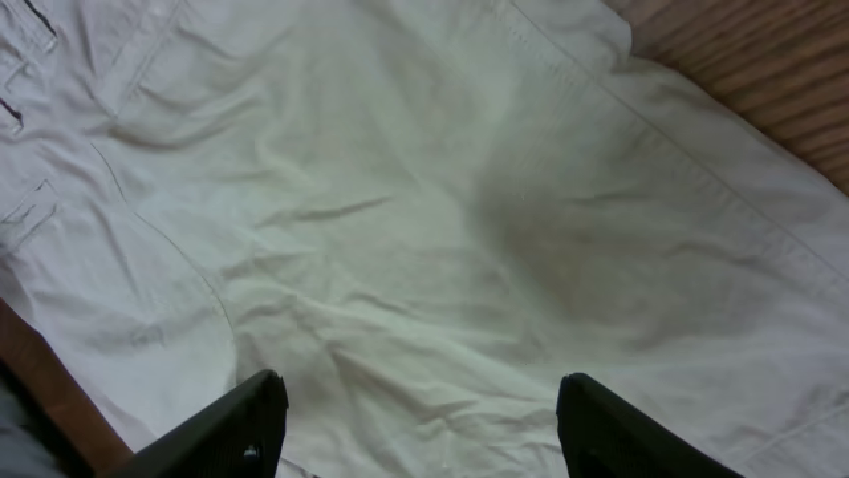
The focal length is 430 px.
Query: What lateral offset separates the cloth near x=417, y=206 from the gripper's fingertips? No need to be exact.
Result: left: 3 mm
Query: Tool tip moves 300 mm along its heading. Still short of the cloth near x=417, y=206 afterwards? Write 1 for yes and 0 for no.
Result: 0
